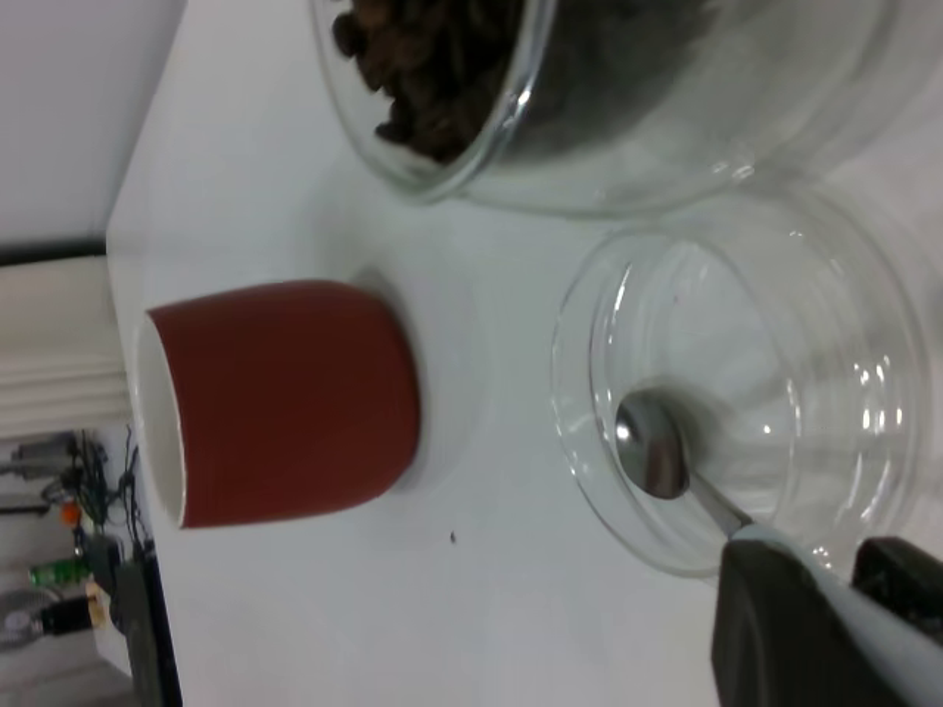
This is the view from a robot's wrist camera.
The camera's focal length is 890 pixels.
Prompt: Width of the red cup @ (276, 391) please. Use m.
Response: about 0.113 metres

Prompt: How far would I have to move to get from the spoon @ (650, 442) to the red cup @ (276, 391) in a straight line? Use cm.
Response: about 14.3 centimetres

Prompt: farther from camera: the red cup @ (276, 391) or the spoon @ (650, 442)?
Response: the red cup

